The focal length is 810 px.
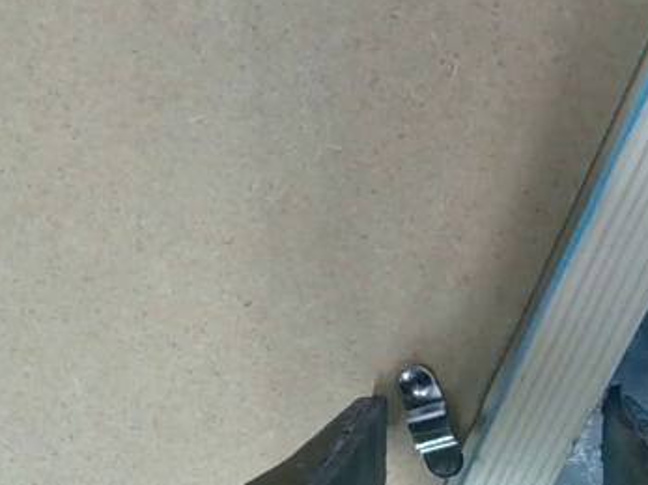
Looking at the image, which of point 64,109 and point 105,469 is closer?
point 64,109

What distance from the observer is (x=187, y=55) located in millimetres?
143

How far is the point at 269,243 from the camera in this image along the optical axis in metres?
0.149

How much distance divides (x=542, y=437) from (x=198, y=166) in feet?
0.253

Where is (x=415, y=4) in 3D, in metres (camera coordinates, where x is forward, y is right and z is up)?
(0.129, 0.015, 0.037)

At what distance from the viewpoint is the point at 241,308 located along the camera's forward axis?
155 mm

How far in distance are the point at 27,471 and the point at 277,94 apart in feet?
0.327

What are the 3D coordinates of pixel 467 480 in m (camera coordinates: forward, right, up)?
(0.149, 0.027, -0.045)

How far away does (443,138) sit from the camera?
0.134 m

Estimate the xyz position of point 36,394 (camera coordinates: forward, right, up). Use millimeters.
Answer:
(175, -56, -31)

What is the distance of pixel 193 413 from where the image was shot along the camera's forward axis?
0.166m

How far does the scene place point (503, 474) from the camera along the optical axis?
0.145 meters

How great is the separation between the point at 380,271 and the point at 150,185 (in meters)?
0.043

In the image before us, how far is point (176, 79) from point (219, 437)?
69 mm

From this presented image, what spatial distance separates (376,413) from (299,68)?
0.058 meters

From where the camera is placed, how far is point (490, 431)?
0.472 feet

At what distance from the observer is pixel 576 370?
5.32 inches

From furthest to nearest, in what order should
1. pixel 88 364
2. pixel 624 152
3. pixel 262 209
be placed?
1. pixel 88 364
2. pixel 262 209
3. pixel 624 152

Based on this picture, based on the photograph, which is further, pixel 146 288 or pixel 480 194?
pixel 146 288

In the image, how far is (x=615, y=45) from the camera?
0.401 ft

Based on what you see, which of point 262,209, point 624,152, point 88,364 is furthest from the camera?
point 88,364

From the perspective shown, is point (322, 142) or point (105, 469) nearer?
point (322, 142)
